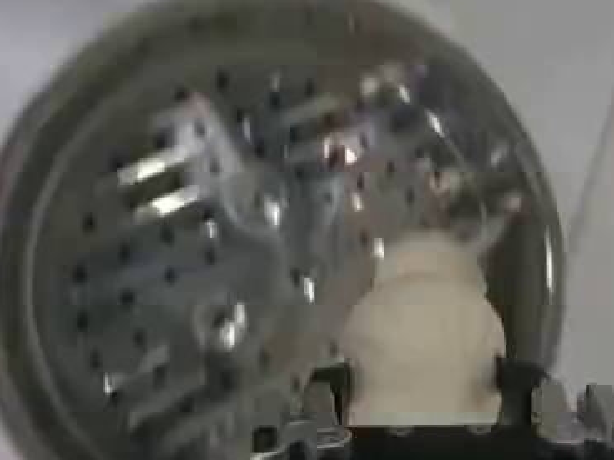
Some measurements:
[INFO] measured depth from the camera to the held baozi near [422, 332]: 188 mm
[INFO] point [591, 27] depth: 592 mm
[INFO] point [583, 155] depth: 573 mm
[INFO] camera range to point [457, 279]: 211 mm
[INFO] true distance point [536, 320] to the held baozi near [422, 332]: 156 mm
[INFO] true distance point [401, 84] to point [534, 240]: 129 mm
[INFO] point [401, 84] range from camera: 341 mm
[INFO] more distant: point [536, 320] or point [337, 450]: Point [536, 320]
